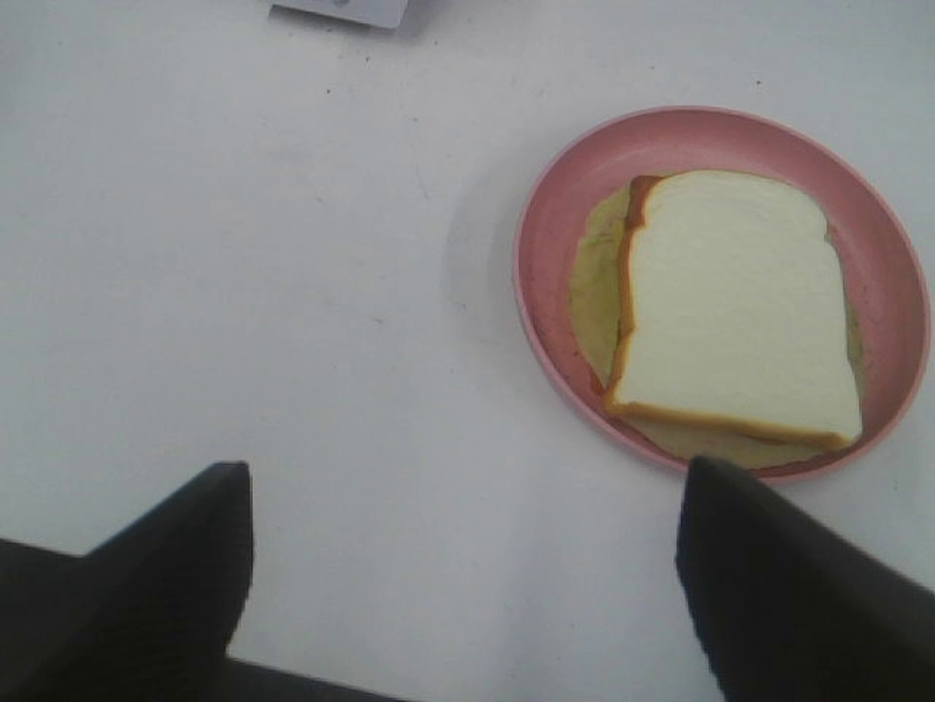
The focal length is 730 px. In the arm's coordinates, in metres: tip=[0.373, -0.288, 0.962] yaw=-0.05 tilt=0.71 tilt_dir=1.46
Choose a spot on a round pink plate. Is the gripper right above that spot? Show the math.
Round pink plate: pixel (555, 220)
Where the gripper would land: (429, 555)
Offset right in the picture ≈ 0.065 m
Offset up in the picture ≈ 0.169 m
Picture right, in the arm's axes = (cos(yaw), sin(yaw)) = (cos(-0.05), sin(-0.05)) = (0.999, -0.050)
Picture up, in the arm's axes = (-sin(yaw), cos(yaw)) = (0.050, 0.999)
Move = offset right * picture right + offset up * picture up = 0.065 * (0.999, -0.050) + 0.169 * (0.050, 0.999) = (0.073, 0.166) m
Target = tip + move = (0.373, -0.288) + (0.073, 0.166) = (0.446, -0.122) m
Length of the move = sqrt(0.073^2 + 0.166^2) = 0.181 m
Lined up (within 0.02 m)? 0.181 >= 0.02, so no
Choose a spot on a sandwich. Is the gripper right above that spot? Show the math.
Sandwich: pixel (738, 306)
Where the gripper would land: (429, 555)
Offset right in the picture ≈ 0.138 m
Offset up in the picture ≈ 0.107 m
Picture right, in the arm's axes = (cos(yaw), sin(yaw)) = (cos(-0.05), sin(-0.05)) = (0.999, -0.050)
Picture up, in the arm's axes = (-sin(yaw), cos(yaw)) = (0.050, 0.999)
Move = offset right * picture right + offset up * picture up = 0.138 * (0.999, -0.050) + 0.107 * (0.050, 0.999) = (0.143, 0.100) m
Target = tip + move = (0.373, -0.288) + (0.143, 0.100) = (0.516, -0.188) m
Length of the move = sqrt(0.143^2 + 0.100^2) = 0.174 m
Lined up (within 0.02 m)? 0.174 >= 0.02, so no
